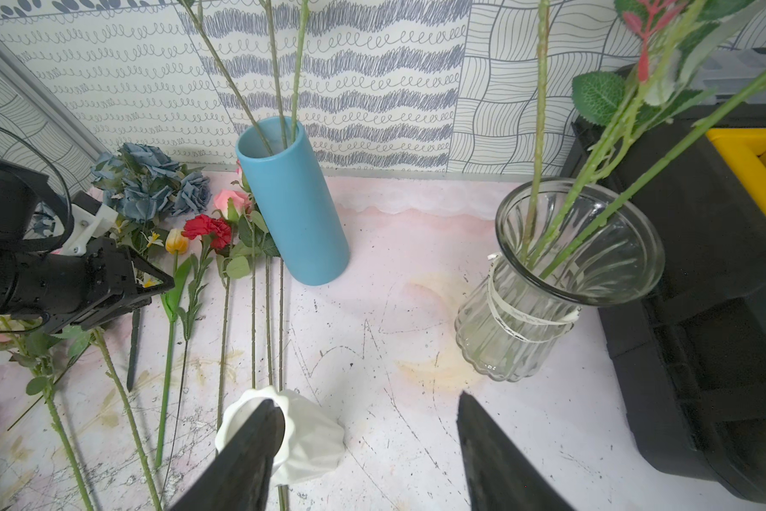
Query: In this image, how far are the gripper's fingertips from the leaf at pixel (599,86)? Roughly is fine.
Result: roughly 248 millimeters
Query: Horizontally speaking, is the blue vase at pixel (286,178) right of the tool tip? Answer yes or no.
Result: no
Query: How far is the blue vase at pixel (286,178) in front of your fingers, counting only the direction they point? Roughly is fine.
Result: roughly 221 millimeters
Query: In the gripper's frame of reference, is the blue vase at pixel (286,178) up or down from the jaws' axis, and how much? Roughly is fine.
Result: up by 19 millimeters
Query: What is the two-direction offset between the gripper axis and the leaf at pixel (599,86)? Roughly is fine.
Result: right by 162 millimeters, up by 93 millimeters
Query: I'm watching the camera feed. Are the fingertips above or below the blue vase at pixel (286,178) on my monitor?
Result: below
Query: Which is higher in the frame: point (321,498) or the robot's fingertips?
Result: the robot's fingertips
